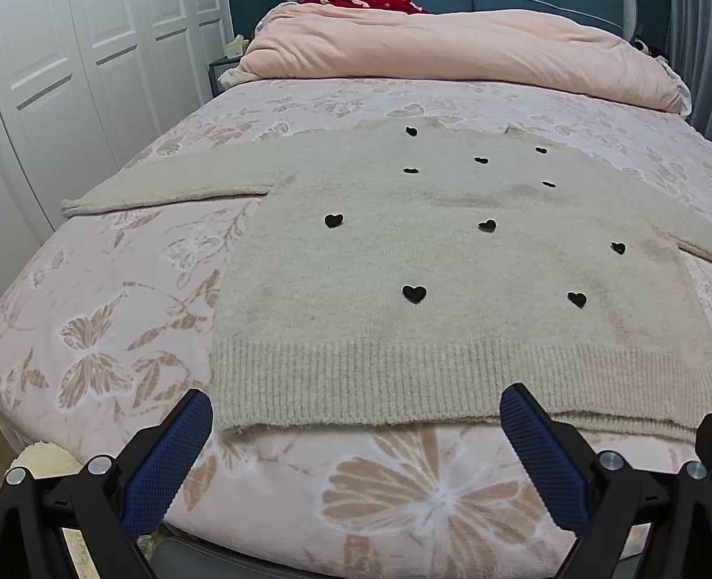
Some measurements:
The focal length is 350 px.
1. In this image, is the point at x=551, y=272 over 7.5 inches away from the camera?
Yes.
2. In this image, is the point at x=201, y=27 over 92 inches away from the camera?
No.
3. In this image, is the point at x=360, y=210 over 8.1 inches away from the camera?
Yes.
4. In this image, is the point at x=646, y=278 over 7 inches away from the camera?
Yes.
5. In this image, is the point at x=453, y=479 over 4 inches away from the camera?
Yes.
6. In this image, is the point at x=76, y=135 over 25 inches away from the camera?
Yes.
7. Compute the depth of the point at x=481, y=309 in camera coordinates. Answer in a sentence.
In this image, the depth of the point at x=481, y=309 is roughly 10.7 inches.
